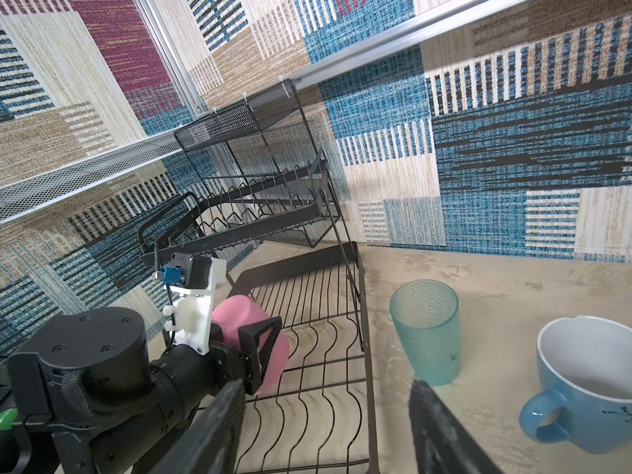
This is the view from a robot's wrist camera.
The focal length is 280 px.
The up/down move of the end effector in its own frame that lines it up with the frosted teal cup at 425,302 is 0.143 m down.
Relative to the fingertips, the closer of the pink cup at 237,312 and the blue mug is the pink cup.
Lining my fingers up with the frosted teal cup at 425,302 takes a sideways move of 0.129 m right.
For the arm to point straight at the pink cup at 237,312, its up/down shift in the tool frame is 0.138 m down.
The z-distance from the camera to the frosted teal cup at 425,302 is 0.370 m.
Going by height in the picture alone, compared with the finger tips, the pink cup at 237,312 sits higher.
